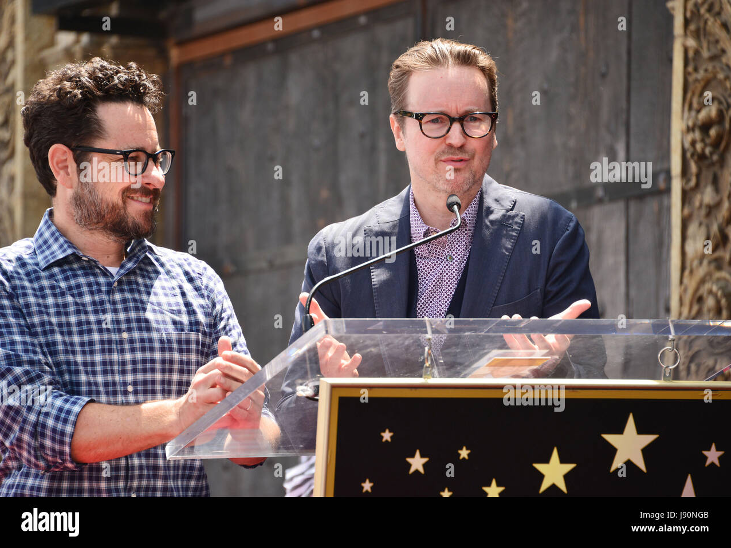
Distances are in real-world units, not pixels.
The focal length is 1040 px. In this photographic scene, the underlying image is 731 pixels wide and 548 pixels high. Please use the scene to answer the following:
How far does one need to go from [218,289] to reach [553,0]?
8.08 feet

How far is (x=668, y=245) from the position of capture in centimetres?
432

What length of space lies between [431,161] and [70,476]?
4.42ft

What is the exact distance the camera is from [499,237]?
10.1ft

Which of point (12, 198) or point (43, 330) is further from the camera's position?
point (12, 198)

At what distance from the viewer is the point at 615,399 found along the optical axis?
1991 millimetres

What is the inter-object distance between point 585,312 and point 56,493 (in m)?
1.48

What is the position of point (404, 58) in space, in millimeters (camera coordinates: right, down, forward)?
(121, -662, 3191)

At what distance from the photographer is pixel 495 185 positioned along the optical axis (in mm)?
3250

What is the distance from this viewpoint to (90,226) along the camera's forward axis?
117 inches

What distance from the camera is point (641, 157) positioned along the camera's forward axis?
4.43m

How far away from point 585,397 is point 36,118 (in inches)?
75.5

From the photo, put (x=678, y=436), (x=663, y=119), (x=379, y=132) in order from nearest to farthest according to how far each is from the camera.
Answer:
(x=678, y=436)
(x=663, y=119)
(x=379, y=132)

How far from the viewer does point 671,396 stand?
6.60 feet

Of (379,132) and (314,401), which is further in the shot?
(379,132)

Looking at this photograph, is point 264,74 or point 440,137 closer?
point 440,137

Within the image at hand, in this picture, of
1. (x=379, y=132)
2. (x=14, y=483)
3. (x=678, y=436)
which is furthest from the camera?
(x=379, y=132)

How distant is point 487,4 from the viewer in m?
5.07

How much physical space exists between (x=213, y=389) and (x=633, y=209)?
8.37 ft

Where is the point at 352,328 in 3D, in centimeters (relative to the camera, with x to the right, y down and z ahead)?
(-2, 10, 198)

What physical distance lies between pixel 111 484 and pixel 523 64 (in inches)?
117

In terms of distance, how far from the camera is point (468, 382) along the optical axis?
6.48 ft

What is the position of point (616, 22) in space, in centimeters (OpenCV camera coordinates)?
(109, -109, 449)
